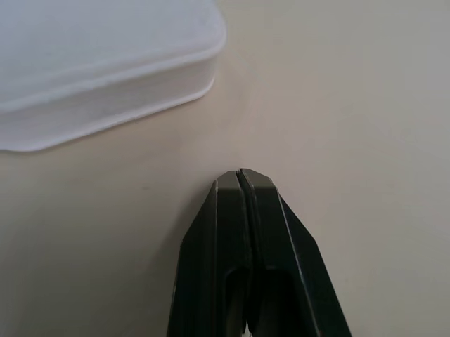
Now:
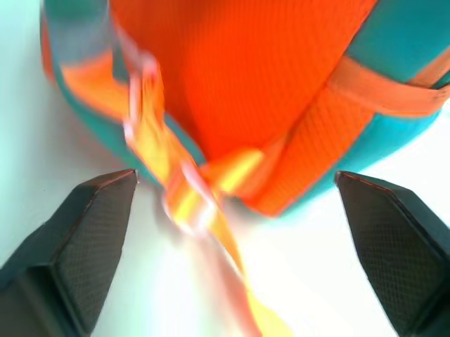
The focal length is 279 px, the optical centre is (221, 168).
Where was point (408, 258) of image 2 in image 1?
on the gripper
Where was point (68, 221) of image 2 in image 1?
on the gripper
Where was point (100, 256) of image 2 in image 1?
on the gripper
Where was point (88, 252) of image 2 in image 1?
on the gripper
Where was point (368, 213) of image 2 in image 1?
on the gripper
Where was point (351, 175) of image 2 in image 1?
on the gripper
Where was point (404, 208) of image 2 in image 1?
on the gripper
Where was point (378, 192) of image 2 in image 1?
on the gripper
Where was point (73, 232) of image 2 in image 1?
on the gripper
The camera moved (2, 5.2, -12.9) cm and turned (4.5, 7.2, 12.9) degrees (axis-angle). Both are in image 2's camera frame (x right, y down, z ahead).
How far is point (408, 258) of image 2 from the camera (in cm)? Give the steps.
Match in image 1: it moves with the camera, so can't triangulate
Depth: about 6.5 cm
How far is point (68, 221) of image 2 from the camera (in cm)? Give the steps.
Match in image 1: it moves with the camera, so can't triangulate
Depth: about 6.2 cm
